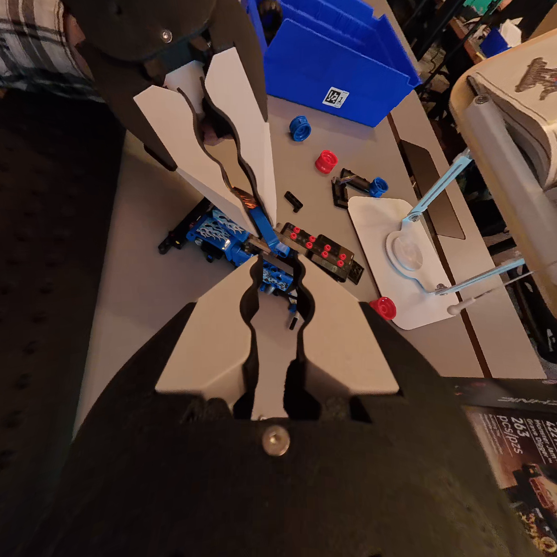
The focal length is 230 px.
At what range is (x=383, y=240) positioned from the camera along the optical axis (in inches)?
14.96

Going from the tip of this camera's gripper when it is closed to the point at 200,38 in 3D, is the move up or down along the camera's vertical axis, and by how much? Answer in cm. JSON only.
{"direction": "up", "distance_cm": 11.7}

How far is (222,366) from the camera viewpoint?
0.07 m

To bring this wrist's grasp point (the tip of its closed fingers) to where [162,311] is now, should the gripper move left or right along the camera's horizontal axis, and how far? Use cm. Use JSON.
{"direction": "left", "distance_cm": 11.1}

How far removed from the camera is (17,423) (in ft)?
0.49

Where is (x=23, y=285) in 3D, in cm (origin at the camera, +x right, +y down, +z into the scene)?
(-19.0, 0.5, 17.4)

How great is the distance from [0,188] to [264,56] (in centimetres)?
36.6

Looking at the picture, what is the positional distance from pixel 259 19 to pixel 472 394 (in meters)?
0.61

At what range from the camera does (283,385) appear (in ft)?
0.79

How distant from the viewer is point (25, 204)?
19.3 centimetres

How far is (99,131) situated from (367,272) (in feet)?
1.19

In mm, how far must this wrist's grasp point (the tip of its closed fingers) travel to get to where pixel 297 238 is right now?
60

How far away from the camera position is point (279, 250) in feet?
0.65

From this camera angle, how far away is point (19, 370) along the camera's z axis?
15.7cm

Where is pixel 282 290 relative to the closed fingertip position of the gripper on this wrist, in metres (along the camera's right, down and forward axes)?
(0.004, 0.028, 0.100)

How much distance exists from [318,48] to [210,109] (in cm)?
33.1

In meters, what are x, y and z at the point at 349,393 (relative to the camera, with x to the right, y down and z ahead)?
(0.019, 0.031, 0.063)

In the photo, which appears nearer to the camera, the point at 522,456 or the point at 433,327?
the point at 522,456

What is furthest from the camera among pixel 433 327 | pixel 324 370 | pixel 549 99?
pixel 433 327

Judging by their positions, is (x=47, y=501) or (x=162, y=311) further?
(x=162, y=311)

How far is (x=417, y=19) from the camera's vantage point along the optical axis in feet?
5.96

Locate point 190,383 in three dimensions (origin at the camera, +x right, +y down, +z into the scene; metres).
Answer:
(-0.024, 0.029, 0.064)

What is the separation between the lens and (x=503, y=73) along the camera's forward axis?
0.792 feet

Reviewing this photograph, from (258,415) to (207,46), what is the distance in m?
0.27

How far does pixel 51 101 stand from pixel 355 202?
38.9cm

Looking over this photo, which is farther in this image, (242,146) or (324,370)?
(242,146)

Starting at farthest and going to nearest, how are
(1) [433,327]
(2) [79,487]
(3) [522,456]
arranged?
1. (1) [433,327]
2. (3) [522,456]
3. (2) [79,487]
